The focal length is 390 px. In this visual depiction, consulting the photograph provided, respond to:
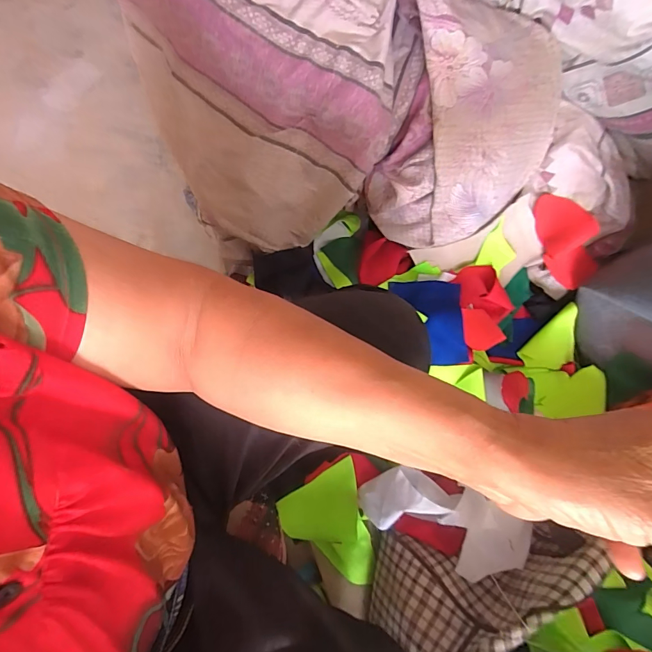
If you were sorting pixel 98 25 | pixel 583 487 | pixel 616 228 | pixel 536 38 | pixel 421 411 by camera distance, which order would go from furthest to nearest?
pixel 98 25 > pixel 616 228 > pixel 536 38 > pixel 421 411 > pixel 583 487

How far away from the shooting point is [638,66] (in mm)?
476

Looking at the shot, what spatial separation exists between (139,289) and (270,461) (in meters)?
0.18

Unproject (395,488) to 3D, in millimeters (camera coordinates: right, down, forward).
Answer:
(96, 225, 539)

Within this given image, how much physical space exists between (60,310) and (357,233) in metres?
0.51

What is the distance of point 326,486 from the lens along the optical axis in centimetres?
61.0

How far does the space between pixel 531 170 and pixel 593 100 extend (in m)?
0.12

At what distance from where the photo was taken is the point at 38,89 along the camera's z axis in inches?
41.00

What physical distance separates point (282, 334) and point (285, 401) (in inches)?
1.54

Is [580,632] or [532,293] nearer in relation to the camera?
[580,632]

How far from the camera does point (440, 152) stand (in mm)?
469

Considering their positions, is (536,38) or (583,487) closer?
(583,487)

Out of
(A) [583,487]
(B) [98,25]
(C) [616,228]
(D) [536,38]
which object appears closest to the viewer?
(A) [583,487]

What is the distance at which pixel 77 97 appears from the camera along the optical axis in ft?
3.52

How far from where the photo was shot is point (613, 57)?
0.48m

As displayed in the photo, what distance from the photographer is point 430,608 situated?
1.616 ft

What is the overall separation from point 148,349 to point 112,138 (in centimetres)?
104.7

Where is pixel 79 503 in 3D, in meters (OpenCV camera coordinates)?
(-0.128, 0.092, 0.202)

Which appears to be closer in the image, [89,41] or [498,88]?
[498,88]

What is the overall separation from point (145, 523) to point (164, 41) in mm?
525

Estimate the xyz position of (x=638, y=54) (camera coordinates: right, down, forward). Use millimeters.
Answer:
(375, -326, 466)

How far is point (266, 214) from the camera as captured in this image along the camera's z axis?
0.51m

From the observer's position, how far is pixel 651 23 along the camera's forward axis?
0.44 metres
